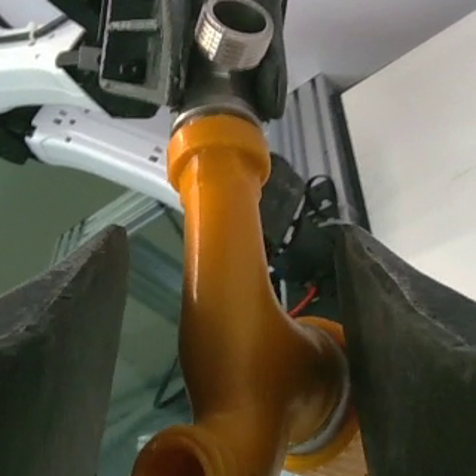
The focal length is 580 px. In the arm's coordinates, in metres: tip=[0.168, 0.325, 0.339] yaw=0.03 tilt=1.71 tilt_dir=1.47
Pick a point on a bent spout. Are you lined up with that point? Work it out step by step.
Bent spout: pixel (265, 372)
Going straight down, the gripper lands at: (231, 233)
Offset right in the image ≈ 0.010 m
Offset up in the image ≈ -0.043 m
Image right, in the arm's axes = (cos(yaw), sin(yaw)) = (cos(0.03), sin(0.03)) = (1.000, 0.030)
Image up, in the arm's axes = (-sin(yaw), cos(yaw)) = (-0.030, 1.000)
Move = offset right × image right + offset up × image up = 0.010 × (1.000, 0.030) + (-0.043) × (-0.030, 1.000) = (0.011, -0.043) m
Goal = tip + move = (0.168, 0.325) + (0.011, -0.043) = (0.179, 0.282) m
Distance to move = √(0.011² + (-0.043)²) = 0.044 m
Lined up (within 0.02 m)? 0.044 ≥ 0.02, so no
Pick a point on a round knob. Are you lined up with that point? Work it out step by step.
Round knob: pixel (235, 27)
Going straight down, the gripper lands at: (231, 233)
Offset right in the image ≈ 0.024 m
Offset up in the image ≈ 0.042 m
Image right, in the arm's axes = (cos(yaw), sin(yaw)) = (cos(0.03), sin(0.03)) = (1.000, 0.030)
Image up, in the arm's axes = (-sin(yaw), cos(yaw)) = (-0.030, 1.000)
Move = offset right × image right + offset up × image up = 0.024 × (1.000, 0.030) + 0.042 × (-0.030, 1.000) = (0.023, 0.043) m
Goal = tip + move = (0.168, 0.325) + (0.023, 0.043) = (0.191, 0.368) m
Distance to move = √(0.023² + 0.043²) = 0.049 m
Lined up (within 0.02 m)? 0.049 ≥ 0.02, so no
